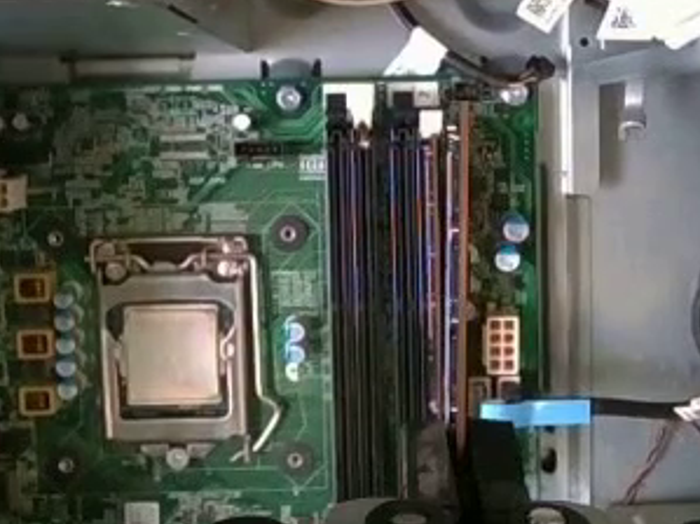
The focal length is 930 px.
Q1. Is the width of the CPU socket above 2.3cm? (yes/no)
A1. Yes

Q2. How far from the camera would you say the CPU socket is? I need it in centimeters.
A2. Roughly 29.5cm

